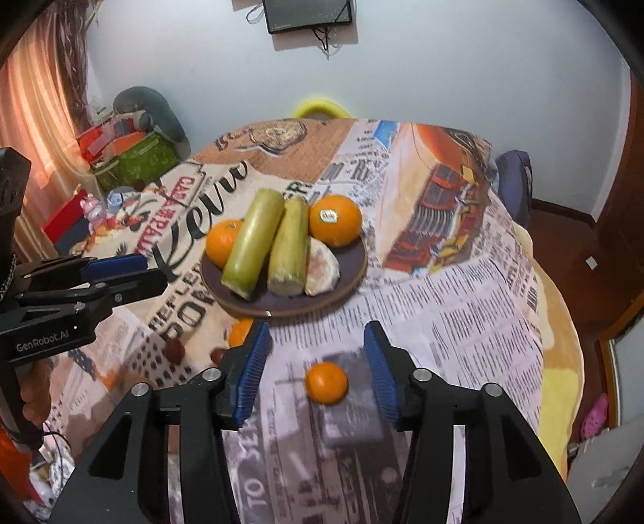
depth of pixel <312, 310>
Give it in cm. A rough figure will do. Digits only.
=> 24
depth of pixel <213, 199>
Give it in cm. A rough figure will do. Digits only.
=> 38
depth of pixel <354, 93>
Give it in cm. A rough figure will do. Digits only.
=> 101
depth of pixel <150, 315>
Give it in cm. A rough figure will do. Digits only.
=> 26
depth of pixel <211, 117>
Give it in cm. A rough figure will do. Digits only.
=> 121
depth of pixel <277, 366>
Give it in cm. A rough figure will do. Digits only.
=> 21
